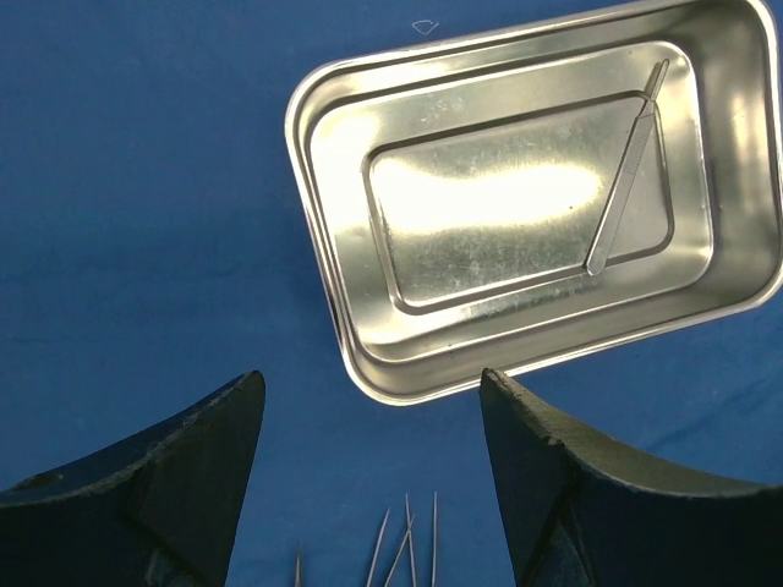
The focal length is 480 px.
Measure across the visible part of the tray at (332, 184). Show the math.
True size ≈ 15.6 cm
Opposite edges: (519, 28), (584, 354)
Apparent size = sqrt((584 - 519)^2 + (354 - 28)^2) = 332 px
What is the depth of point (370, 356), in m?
0.263
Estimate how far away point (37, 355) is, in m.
0.244
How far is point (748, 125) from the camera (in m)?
0.249
